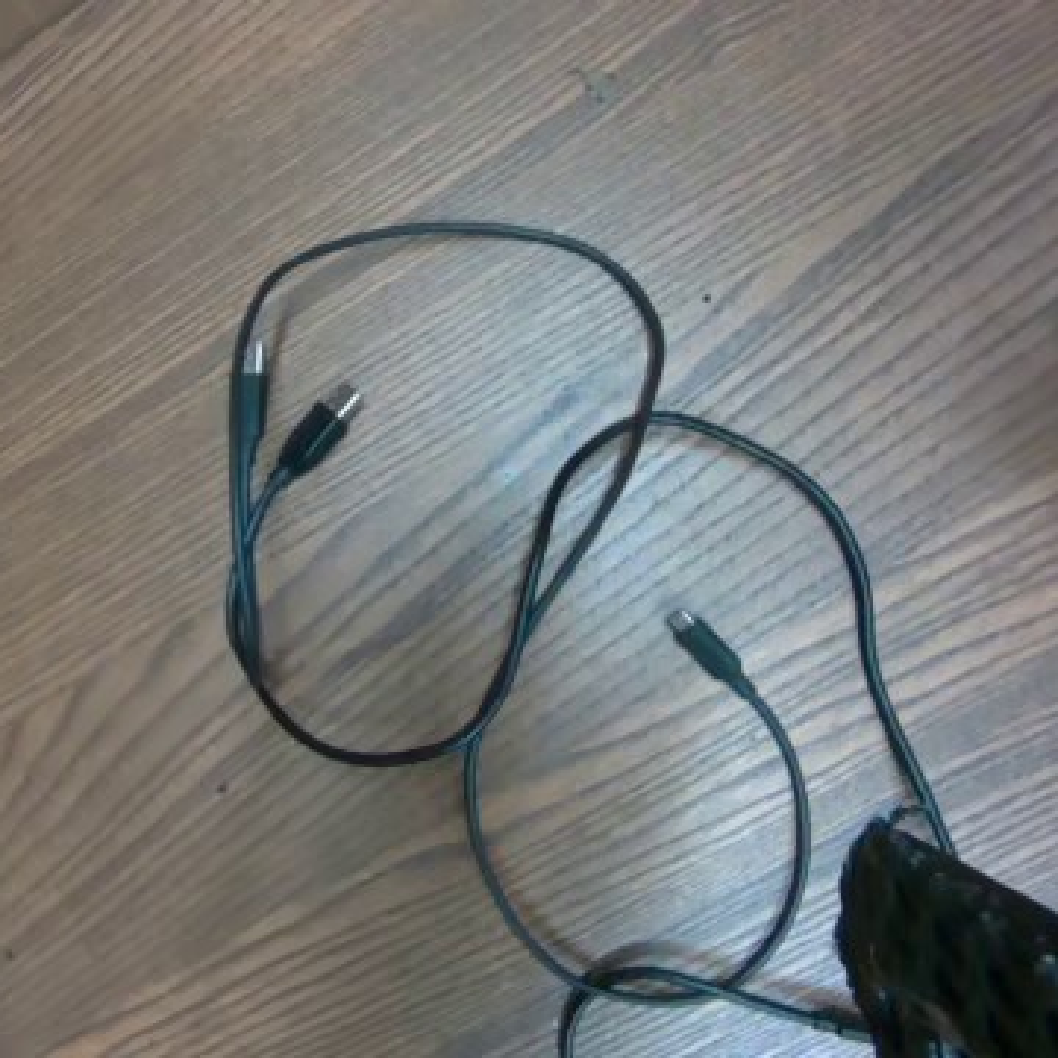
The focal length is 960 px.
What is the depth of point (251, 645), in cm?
38.0
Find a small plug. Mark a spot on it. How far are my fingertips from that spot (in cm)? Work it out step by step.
Where the fingertips would meet: pixel (381, 868), depth ≈ 9.5 cm
Small plug: pixel (318, 430), depth ≈ 37.6 cm
Forward = object depth − fingertip depth = 37.6 − 9.5 = 28.1 cm
Right of the fingertips ≈ -2.7 cm
Down from the fingertips ≈ -7.3 cm
Straight-line distance = √(forward² + right² + down²) = √(28.1² + (-2.7)² + (-7.3)²) = 29.2 cm
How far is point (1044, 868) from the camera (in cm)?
33.4
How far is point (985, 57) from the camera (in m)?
0.355
